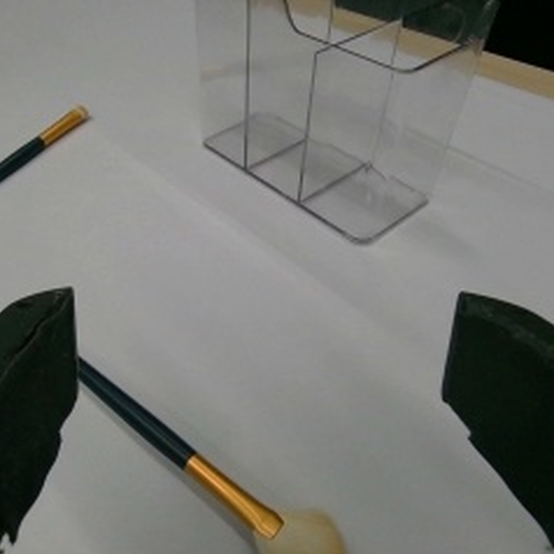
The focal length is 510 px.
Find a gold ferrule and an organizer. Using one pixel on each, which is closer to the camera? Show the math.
Gold ferrule: at (250, 510), depth ≈ 15.5 cm
Organizer: at (336, 84), depth ≈ 20.8 cm
Compare the depths: 15.5 < 20.8
Closer to the camera: gold ferrule
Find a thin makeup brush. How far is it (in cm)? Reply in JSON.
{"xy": [299, 534], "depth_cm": 15.0}
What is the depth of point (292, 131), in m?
0.243
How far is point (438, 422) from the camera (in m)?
0.179
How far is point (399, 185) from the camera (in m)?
0.229
